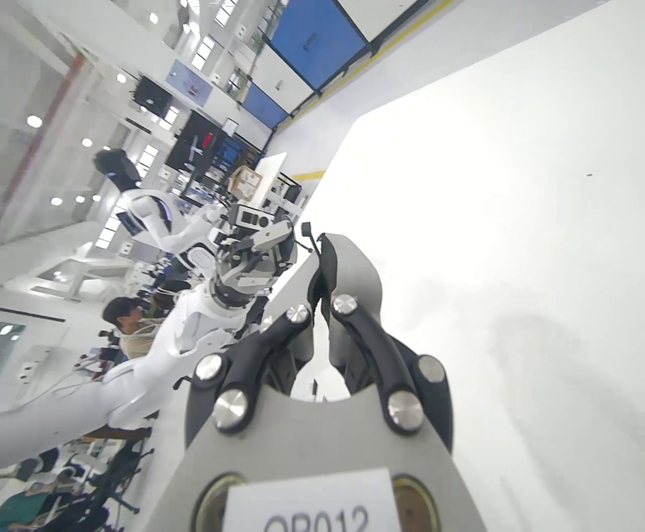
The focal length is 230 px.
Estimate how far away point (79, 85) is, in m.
3.802
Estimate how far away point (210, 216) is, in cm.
136.1
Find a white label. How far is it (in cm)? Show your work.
Position in the image: (357, 501)
Edge pixels: (227, 500), (394, 500)
Size in the image = 394 - 227 = 167 px
Physical size: about 3.3 cm
Distance = focal length * physical size / size in the image = 230 * 3.3 / 167 = 4.5 cm
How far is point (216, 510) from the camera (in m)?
0.044
